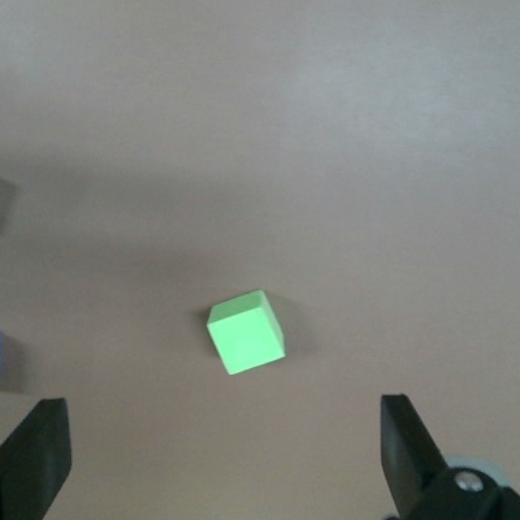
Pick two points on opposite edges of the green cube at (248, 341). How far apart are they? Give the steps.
Real span ≈ 7.4 cm
Opposite edges: (233, 299), (257, 366)
Apparent span = sqrt((257 - 233)^2 + (366 - 299)^2) = 71 px
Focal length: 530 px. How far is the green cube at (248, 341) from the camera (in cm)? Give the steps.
Distance from the camera = focal length * real span / apparent span = 530 * 7.4 / 71 = 55.2 cm
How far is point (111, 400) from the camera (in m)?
0.614
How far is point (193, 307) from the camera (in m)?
0.592
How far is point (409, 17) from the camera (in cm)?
53.5
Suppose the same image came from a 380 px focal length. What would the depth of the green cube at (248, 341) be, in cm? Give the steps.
Distance from the camera = focal length * real span / apparent span = 380 * 7.4 / 71 = 39.6 cm
